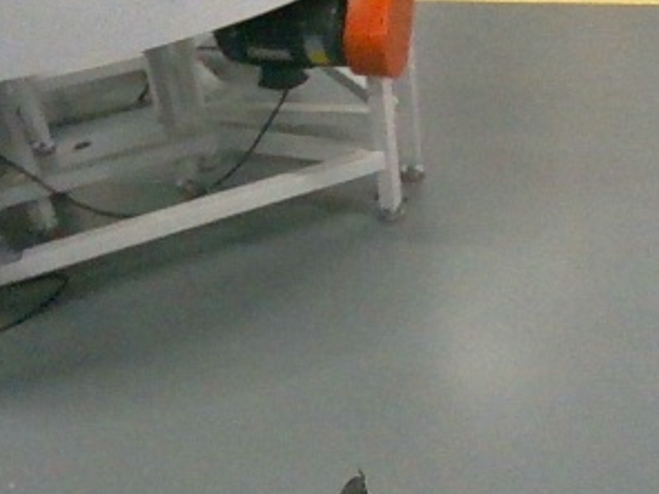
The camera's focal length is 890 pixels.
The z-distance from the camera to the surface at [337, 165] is 199 cm.
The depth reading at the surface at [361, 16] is 168 cm.
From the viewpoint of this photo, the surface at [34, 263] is 180 cm away.
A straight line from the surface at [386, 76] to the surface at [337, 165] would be 31 cm long.
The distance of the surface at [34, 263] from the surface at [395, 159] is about 78 cm.
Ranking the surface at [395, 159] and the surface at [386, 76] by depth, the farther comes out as the surface at [395, 159].
